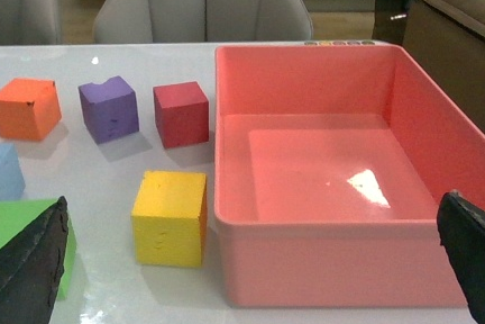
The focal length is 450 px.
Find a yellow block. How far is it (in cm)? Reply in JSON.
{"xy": [170, 217], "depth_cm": 37.8}
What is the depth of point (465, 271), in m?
0.090
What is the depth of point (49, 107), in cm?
60.5
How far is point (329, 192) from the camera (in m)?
0.494
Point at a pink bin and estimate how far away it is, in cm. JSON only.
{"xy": [367, 266], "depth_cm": 33.8}
